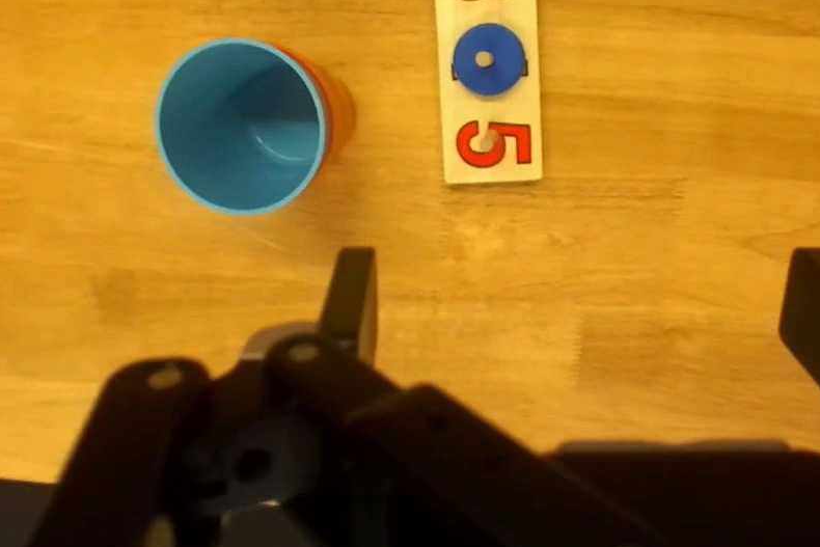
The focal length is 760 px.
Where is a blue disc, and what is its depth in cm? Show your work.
Pixel: (486, 38)
Endpoints: (463, 85), (514, 33)
Size in pixels = √((514 − 463)² + (85 − 33)²) = 73 px
Real size ≈ 3.8 cm
Depth = focal length × real size ÷ size in pixels = 760 × 3.8 ÷ 73 = 39.6 cm
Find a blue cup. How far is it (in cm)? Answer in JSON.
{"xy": [242, 103], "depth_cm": 41.6}
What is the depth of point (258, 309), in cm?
46.5
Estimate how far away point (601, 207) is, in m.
0.434
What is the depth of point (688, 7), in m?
0.411
